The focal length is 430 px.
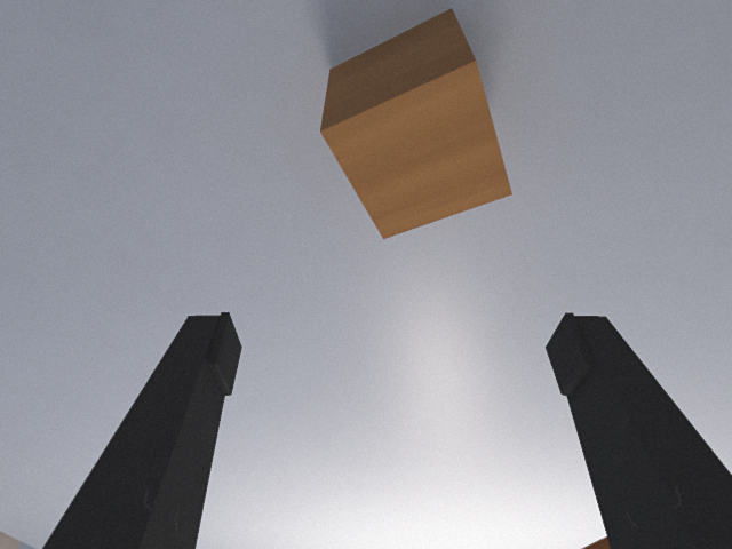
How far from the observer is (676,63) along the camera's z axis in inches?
4.61

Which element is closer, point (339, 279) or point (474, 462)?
point (339, 279)

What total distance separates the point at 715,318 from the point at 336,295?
17.7 centimetres

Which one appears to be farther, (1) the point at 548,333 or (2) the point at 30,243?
(1) the point at 548,333

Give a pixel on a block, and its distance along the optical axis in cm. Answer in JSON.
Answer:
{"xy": [415, 128], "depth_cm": 9.4}

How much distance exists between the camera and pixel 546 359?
225 mm

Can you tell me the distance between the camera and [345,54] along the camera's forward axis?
11.6cm

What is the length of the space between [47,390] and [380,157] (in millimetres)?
262

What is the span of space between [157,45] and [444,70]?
0.080 meters

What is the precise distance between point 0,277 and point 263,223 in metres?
0.120

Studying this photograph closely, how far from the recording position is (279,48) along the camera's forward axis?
0.377 feet

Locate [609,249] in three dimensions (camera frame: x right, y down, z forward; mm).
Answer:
(96, -10, 168)

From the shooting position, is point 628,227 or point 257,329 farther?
point 257,329

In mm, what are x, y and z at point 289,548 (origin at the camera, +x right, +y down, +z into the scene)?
(-98, 353, 549)

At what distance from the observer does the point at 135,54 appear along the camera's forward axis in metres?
0.116

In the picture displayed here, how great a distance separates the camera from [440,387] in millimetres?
247

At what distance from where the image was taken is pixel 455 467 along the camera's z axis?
13.34 inches

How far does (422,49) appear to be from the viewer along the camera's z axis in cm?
9.9
